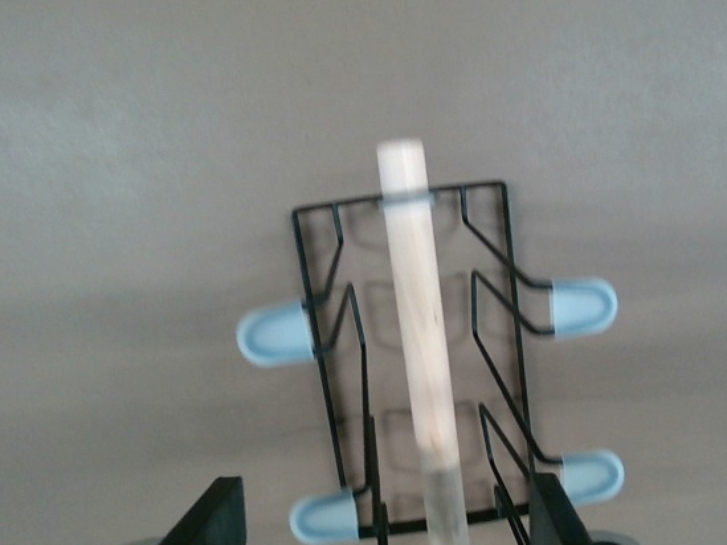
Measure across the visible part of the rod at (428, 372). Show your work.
Physical size ≈ 1.4 cm
Endpoints: (406, 375), (449, 371)
Apparent size = √((449 - 406)² + (375 - 371)²) = 43 px
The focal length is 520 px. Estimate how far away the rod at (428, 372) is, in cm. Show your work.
Depth = focal length × physical size / apparent size = 520 × 1.4 / 43 = 16.9 cm
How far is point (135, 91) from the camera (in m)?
0.299
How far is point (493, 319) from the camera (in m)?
0.333
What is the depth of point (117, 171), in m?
0.307
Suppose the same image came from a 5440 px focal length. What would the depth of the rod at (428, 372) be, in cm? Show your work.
Depth = focal length × physical size / apparent size = 5440 × 1.4 / 43 = 177.1 cm
